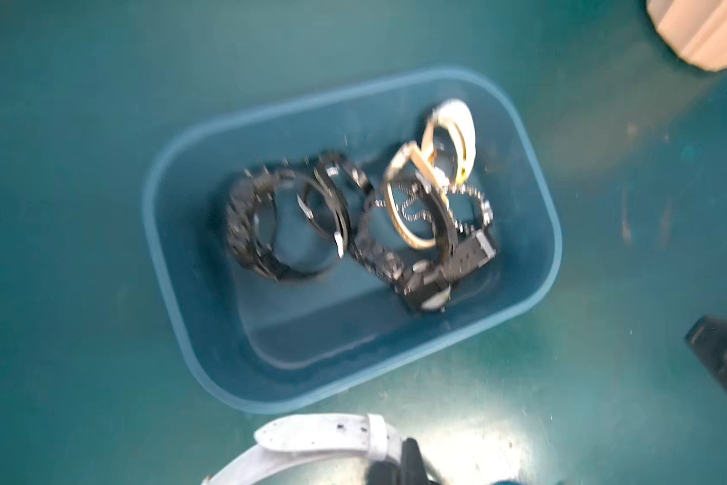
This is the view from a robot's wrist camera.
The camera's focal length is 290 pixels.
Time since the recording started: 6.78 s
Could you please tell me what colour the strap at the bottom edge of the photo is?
White
For my lab report, what is the width of the storage box @ (x=533, y=194)? In centimeters, please. A rough figure will do. Don't use digits.
sixteen centimetres
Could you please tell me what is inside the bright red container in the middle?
The container is blue, not red; it holds watches or bracelets
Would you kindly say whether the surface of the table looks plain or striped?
Plain, with some scuffs
The storage box @ (x=533, y=194) — how long is it? In centimeters, please. A rough figure will do. Don't use digits.
twenty-four centimetres
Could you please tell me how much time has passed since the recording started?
6.78 s
